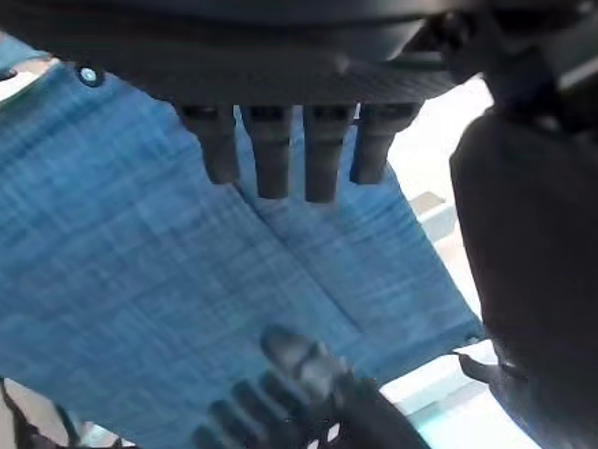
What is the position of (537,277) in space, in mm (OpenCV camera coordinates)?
(41, 9, 71)

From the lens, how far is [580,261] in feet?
0.20

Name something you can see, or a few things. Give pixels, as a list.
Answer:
- blue backrest (97,280)

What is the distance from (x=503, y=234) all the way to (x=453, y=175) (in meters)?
0.01

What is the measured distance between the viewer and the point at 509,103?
62mm

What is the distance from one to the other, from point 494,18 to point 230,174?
0.335 feet

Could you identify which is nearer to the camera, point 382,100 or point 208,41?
point 208,41

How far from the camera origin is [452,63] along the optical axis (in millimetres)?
65

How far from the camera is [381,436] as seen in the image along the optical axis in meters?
0.23

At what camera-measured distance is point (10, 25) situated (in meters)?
0.06

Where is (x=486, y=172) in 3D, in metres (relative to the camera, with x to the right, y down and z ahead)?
(0.030, -0.008, 0.067)

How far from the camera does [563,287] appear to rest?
6.7 cm

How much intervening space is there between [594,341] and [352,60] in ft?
0.20

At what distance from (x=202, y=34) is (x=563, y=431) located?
10.7 centimetres

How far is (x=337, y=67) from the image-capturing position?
63 millimetres

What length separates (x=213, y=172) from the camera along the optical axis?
0.467 feet
